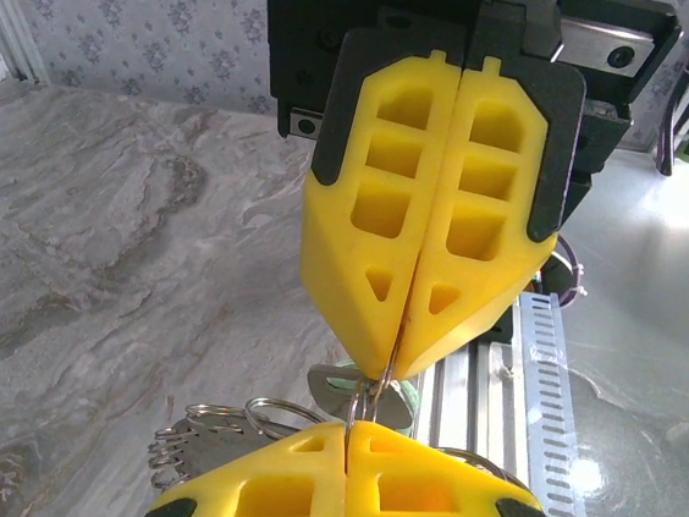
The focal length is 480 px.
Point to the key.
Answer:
[343, 384]

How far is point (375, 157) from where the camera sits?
10.2 cm

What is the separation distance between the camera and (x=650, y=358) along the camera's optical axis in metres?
0.440

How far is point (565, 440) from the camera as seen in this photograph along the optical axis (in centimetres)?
38.1

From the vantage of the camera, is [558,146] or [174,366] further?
[174,366]

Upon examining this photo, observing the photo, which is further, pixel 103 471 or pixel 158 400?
pixel 158 400

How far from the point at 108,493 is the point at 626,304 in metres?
0.496

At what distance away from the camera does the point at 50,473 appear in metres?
0.340

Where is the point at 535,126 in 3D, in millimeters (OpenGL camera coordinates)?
(39, 27, -99)

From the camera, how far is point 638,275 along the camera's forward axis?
51.6 cm

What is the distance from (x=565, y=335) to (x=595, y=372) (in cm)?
4.3

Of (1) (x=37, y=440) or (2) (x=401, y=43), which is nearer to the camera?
(2) (x=401, y=43)

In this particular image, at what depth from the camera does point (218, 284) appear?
0.478m

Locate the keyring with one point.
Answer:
(375,396)

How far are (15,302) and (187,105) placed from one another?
398mm

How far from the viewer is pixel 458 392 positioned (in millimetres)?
406

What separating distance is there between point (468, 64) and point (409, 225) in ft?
0.127

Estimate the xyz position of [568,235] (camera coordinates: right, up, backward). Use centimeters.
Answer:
(25.9, 2.7, -55.7)

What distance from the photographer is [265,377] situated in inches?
16.02
